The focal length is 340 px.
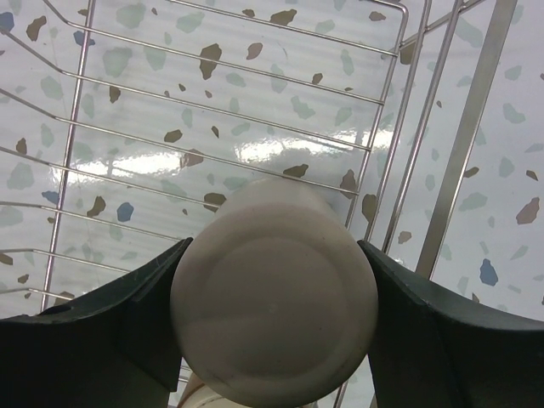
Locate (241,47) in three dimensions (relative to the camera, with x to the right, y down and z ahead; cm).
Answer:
(-2.6, -11.4, 23.4)

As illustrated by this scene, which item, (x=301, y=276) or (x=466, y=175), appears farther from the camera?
(x=466, y=175)

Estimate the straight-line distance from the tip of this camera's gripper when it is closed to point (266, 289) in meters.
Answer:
0.054

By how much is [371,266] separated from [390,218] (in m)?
0.134

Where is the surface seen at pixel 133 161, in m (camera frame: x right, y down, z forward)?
(-0.107, -0.035, 0.247)

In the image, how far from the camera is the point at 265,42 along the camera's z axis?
23.3cm

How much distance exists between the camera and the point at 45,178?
250 millimetres

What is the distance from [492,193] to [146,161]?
0.837 ft

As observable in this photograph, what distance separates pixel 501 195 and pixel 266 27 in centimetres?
20.8

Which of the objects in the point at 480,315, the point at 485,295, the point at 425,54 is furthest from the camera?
the point at 485,295

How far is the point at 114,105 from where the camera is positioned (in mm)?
242

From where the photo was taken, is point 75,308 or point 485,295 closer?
point 75,308

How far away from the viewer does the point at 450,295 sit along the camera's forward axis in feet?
0.279

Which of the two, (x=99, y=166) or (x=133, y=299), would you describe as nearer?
(x=133, y=299)

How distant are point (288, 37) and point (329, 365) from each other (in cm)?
21.4

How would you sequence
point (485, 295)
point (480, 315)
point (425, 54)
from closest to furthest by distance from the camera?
point (480, 315)
point (425, 54)
point (485, 295)

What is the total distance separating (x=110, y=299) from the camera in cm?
8.4

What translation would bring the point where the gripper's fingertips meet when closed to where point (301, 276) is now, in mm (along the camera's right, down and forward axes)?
(8, 1, -54)

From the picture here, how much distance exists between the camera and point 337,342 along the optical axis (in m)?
0.097

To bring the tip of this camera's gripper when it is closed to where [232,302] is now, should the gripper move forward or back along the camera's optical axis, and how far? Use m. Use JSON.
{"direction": "back", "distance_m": 0.053}

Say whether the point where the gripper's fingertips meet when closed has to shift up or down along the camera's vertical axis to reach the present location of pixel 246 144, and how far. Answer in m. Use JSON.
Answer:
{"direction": "up", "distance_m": 0.065}

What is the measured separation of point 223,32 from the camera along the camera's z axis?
233mm

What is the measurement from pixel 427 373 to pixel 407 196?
188mm

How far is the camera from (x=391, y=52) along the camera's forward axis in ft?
0.759

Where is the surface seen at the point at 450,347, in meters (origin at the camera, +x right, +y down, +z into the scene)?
(0.033, 0.026, 0.063)

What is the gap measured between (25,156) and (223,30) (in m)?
0.175

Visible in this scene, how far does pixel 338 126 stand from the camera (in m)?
0.239
